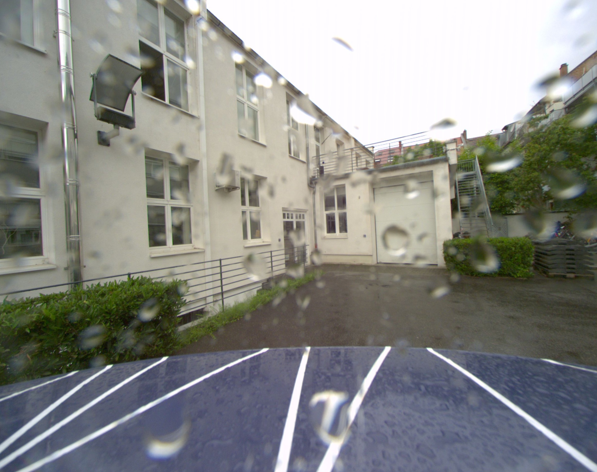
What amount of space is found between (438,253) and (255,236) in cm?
728

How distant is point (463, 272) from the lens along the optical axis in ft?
21.3

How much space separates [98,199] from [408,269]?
974 centimetres

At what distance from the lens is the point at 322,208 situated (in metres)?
11.4

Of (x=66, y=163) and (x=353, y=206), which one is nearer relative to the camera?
(x=66, y=163)

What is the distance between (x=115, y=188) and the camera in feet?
16.1

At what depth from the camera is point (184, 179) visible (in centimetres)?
674

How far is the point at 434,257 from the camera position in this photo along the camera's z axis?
365 inches

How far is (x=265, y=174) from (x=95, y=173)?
4.87 meters

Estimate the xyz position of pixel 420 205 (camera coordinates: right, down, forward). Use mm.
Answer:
(4992, -1253, 9397)

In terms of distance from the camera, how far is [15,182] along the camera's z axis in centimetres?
578

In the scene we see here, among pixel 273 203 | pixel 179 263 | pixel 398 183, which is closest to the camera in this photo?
pixel 179 263

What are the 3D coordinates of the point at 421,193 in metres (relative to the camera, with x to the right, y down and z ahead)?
(4.99, -1.71, 9.33)

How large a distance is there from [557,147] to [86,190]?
1797 centimetres

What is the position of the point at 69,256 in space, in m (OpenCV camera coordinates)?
(-3.81, 0.34, 4.15)

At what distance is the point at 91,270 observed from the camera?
4597 mm

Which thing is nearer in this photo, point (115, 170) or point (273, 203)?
point (115, 170)

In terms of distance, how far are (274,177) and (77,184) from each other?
573 centimetres

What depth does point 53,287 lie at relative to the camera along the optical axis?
4183 millimetres

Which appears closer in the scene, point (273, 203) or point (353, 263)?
point (273, 203)

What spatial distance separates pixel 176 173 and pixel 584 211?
64.0ft

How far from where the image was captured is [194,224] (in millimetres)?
6574

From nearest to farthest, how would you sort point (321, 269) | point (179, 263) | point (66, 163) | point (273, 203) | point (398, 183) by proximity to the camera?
point (66, 163) → point (179, 263) → point (273, 203) → point (398, 183) → point (321, 269)
